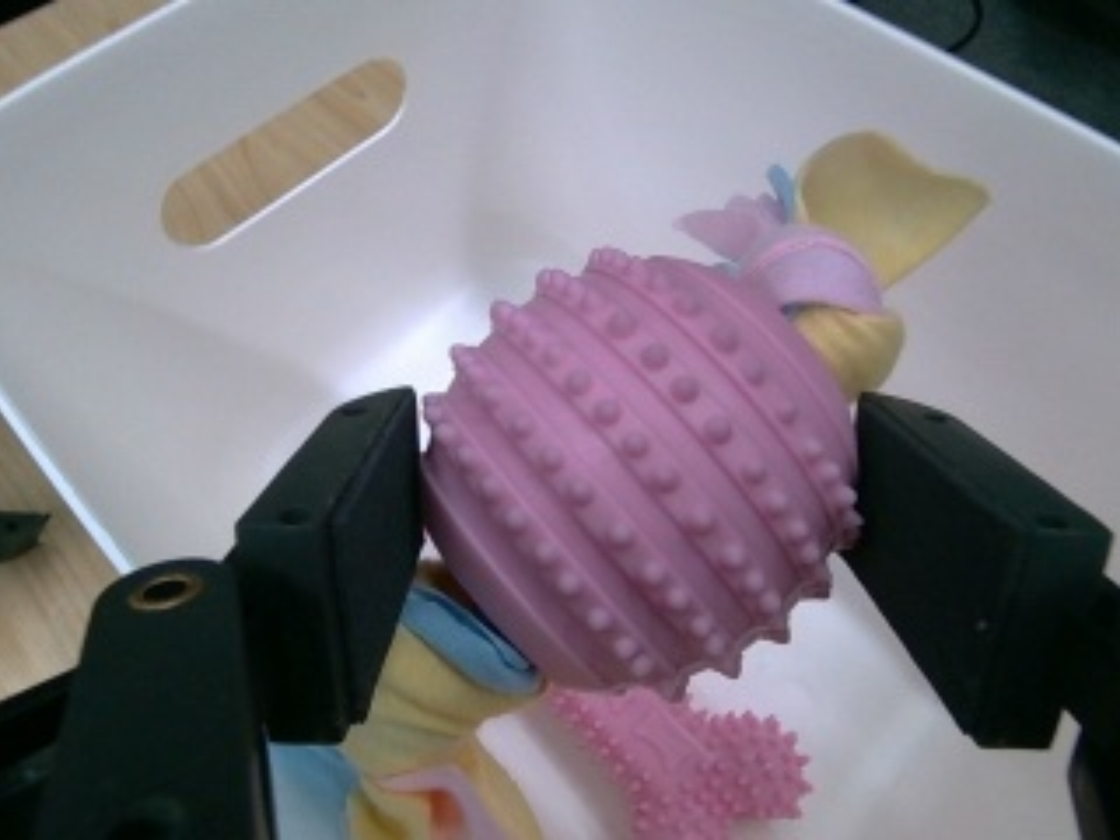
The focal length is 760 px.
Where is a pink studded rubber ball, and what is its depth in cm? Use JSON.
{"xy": [642, 453], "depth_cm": 8.1}
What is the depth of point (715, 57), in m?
0.20
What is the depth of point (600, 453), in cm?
8.3
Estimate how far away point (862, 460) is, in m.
0.09
